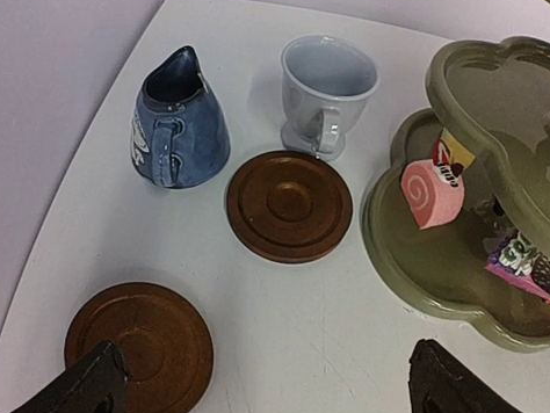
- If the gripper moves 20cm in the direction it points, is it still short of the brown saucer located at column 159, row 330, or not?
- No
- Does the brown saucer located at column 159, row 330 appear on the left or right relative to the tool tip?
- The brown saucer located at column 159, row 330? left.
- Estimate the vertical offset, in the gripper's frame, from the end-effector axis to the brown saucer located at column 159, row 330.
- Shift 13.3cm down.
